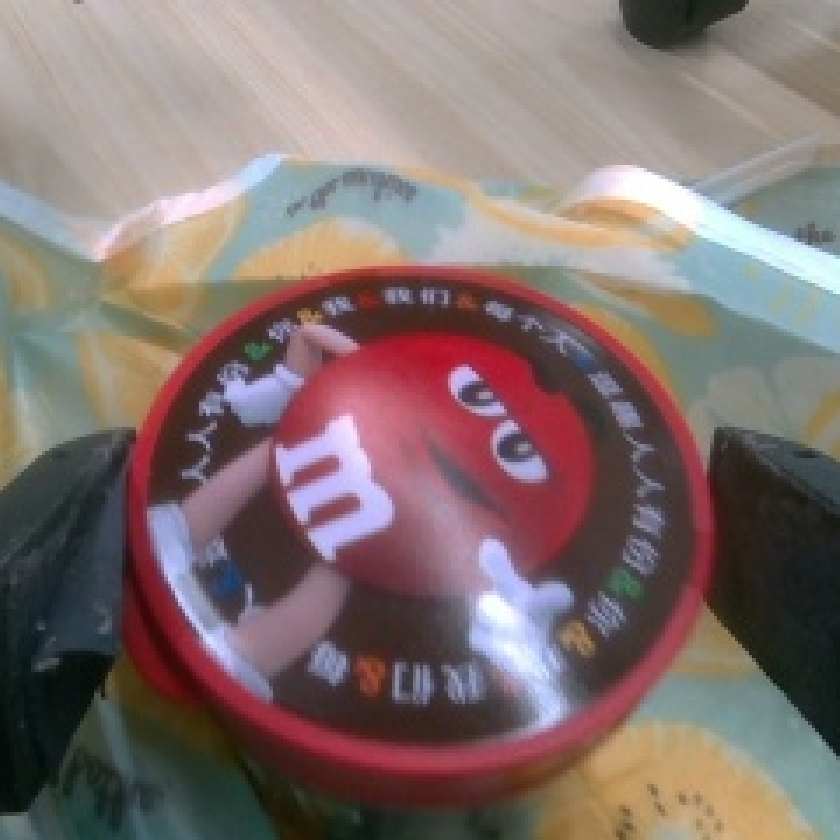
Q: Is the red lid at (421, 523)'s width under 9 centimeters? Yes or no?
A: yes
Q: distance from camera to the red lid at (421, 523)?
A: 6.9 centimeters
